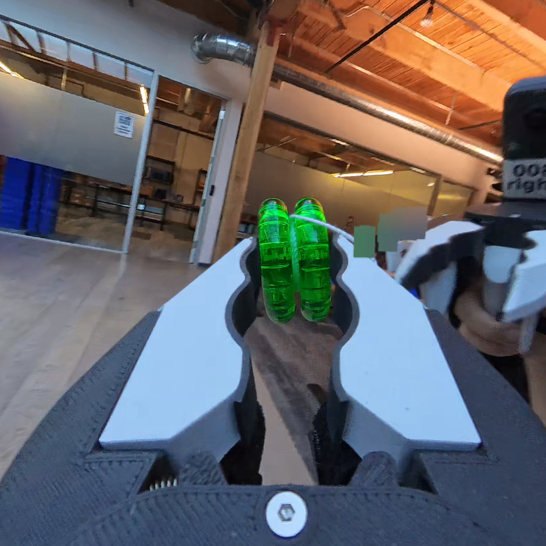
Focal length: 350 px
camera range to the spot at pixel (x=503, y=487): 5.4cm
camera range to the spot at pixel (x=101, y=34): 431.5cm
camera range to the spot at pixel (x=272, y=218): 14.0cm
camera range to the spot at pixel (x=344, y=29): 380.7cm
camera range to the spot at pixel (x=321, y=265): 13.6cm
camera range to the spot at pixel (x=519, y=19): 298.8cm
